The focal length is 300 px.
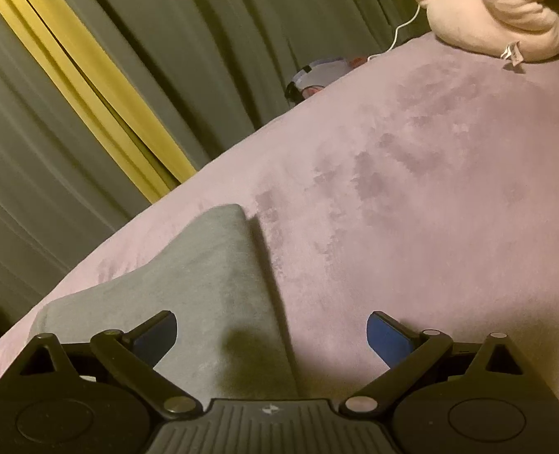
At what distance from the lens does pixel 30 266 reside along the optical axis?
3.563 ft

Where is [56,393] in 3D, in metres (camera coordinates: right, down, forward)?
(-0.048, 0.036, 0.046)

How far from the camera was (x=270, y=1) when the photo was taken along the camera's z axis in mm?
879

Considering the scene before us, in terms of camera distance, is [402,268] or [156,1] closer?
[402,268]

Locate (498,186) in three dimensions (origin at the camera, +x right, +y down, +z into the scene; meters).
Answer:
(0.158, -0.031, 0.179)

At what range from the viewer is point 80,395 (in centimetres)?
4.8

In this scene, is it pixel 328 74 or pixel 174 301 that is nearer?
pixel 174 301

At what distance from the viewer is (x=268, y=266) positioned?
24.6 cm

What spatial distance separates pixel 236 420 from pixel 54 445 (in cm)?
3.6

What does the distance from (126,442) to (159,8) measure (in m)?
1.126

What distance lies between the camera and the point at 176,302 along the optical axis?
20.5cm

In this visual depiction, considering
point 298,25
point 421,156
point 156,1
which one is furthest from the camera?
point 298,25

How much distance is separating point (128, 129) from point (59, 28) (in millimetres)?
495

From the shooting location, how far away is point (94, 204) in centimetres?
106.0

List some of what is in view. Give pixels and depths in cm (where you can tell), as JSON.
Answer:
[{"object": "pale pink stuffed toy", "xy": [491, 15]}, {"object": "white cable", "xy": [396, 35]}, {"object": "pants", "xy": [218, 275], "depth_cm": 20.2}, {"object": "pink plush blanket", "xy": [433, 209], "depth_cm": 19.9}]

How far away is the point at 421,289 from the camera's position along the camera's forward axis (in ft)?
0.549

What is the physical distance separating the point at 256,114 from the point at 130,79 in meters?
0.485

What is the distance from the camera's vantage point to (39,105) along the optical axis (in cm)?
78.4
